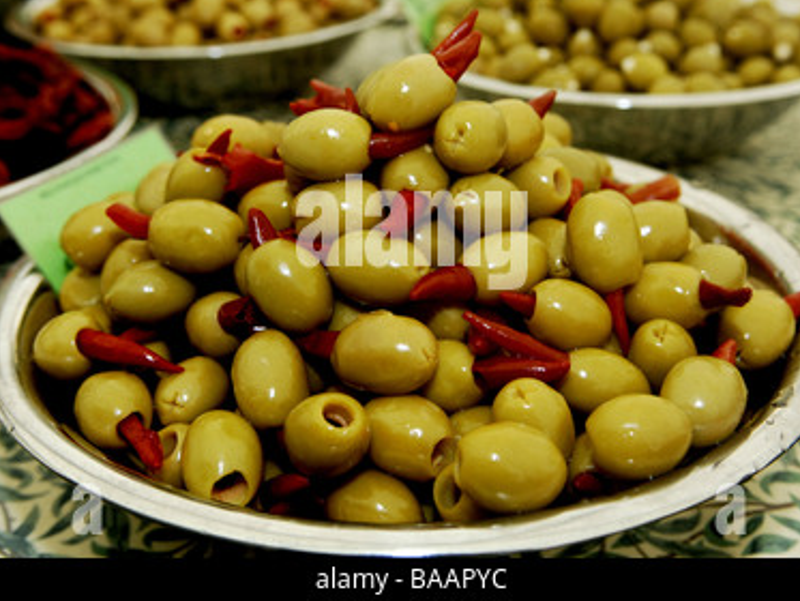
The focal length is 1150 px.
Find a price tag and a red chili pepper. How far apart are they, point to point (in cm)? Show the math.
Price tag: pixel (78, 194), depth ≈ 42.4 cm
Red chili pepper: pixel (123, 350), depth ≈ 34.6 cm
Offset across the image ≈ 6.3 cm
Depth offset = 42.4 − 34.6 = 7.8 cm
Total distance = √(offset across the image² + depth offset²) = √(6.3² + 7.8²) = 10.0 cm
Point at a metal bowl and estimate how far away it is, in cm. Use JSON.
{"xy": [436, 537], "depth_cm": 28.3}
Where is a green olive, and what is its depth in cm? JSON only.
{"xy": [509, 466], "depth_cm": 29.6}
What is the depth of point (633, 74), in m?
0.558
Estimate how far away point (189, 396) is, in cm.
34.0
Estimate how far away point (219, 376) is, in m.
0.348
